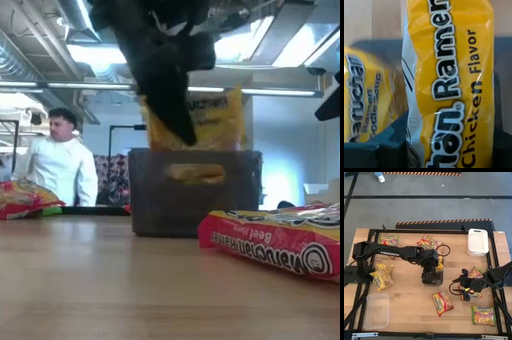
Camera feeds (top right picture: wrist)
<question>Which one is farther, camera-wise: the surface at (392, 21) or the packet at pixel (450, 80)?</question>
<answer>It would be the surface at (392, 21).</answer>
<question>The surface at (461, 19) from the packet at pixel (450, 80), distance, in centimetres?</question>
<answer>Around 2.7 cm, point to point.</answer>
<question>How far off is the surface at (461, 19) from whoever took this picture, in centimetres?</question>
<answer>It's 6.6 cm away.</answer>
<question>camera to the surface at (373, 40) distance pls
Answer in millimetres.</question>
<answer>196 mm or so.</answer>
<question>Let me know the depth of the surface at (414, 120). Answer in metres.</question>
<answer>It's 0.069 m away.</answer>
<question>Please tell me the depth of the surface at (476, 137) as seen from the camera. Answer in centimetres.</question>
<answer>Approximately 6.1 cm.</answer>
